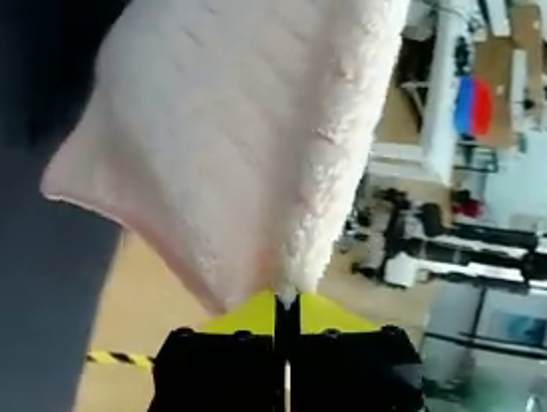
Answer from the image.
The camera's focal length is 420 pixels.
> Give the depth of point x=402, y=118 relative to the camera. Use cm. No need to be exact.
317 cm
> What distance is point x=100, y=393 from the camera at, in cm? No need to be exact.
136 cm
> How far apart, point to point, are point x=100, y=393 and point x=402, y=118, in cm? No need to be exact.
283 cm
